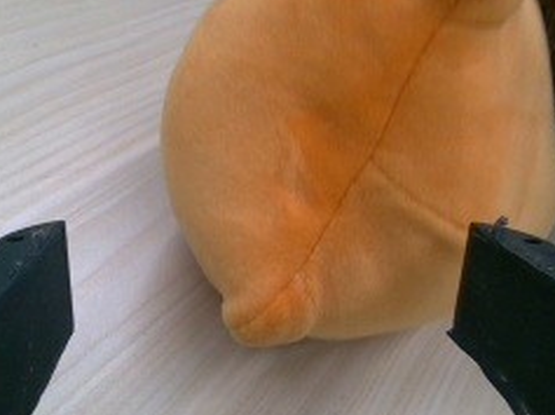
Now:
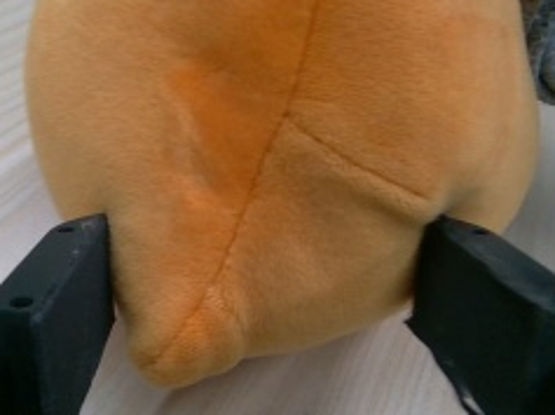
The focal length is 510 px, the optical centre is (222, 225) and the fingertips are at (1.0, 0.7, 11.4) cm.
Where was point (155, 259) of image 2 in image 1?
[258, 248]
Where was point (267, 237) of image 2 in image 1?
[343, 243]
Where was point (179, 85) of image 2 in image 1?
[294, 127]
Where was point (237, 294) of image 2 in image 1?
[316, 281]
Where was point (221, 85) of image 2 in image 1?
[326, 131]
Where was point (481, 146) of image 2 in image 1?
[508, 197]
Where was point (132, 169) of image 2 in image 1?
[249, 182]
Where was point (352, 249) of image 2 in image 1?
[403, 262]
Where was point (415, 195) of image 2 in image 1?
[458, 227]
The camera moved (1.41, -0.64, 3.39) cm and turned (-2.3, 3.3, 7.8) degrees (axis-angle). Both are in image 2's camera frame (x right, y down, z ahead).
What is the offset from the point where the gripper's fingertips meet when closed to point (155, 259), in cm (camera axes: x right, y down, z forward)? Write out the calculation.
Same point in image 1: (258, 248)
Lens distortion: small
Corrected for the turn = (258, 248) rotated by (2.3, -3.3, -7.8) degrees = (230, 224)
Disparity in x = 230 - 155 = 75 px
Pixels from centre = 230 - 222 = 8 px
Depth = (focal length * move right - pixels from centre * move ahead) / disparity = (510 * 1.41 - 8 * 3.39) / 75 = (719.1 - 27.12) / 75 = 691.98 / 75 = 9.2 cm
Right of the camera = (x - centre x) * depth / focal length = (155 - 222) * 9.2 / 510 = -1.2 cm
Down from the camera = (y - centre y) * depth / focal length = (259 - 225) * 9.2 / 510 = 0.6 cm
From the fingertips = (right, down, depth) - fingertips = (-1.2, 0.6, 9.2) - (1.0, 0.7, 11.4) = (-2.2, -0.1, -2.2) cm
Between the fingers? maybe
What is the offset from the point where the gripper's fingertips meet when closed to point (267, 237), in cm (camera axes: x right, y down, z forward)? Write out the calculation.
Same point in image 1: (343, 243)
Lens distortion: small
Corrected for the turn = (343, 243) rotated by (2.3, -3.3, -7.8) degrees = (312, 208)
Disparity in x = 312 - 267 = 45 px
Pixels from centre = 312 - 222 = 90 px
Depth = (focal length * move right - pixels from centre * move ahead) / disparity = (510 * 1.41 - 90 * 3.39) / 45 = (719.1 - 305.1) / 45 = 414 / 45 = 9.2 cm
Right of the camera = (x - centre x) * depth / focal length = (267 - 222) * 9.2 / 510 = 0.8 cm
Down from the camera = (y - centre y) * depth / focal length = (237 - 225) * 9.2 / 510 = 0.2 cm
From the fingertips = (right, down, depth) - fingertips = (0.8, 0.2, 9.2) - (1.0, 0.7, 11.4) = (-0.2, -0.5, -2.2) cm
Between the fingers? maybe
